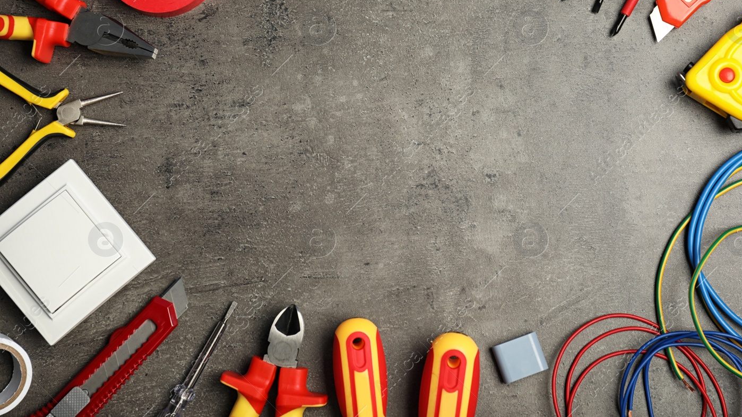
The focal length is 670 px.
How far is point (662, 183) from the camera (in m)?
0.442
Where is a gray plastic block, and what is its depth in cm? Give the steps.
Pixel: (520, 357)
Edge pixels: (499, 365), (542, 350)
Size in the image = sqrt((542 - 499)^2 + (365 - 350)^2) = 46 px
Physical size ≈ 2.9 cm
Depth = focal length * physical size / size in the image = 670 * 2.9 / 46 = 42.2 cm
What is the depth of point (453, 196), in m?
0.436
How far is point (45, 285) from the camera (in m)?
0.399
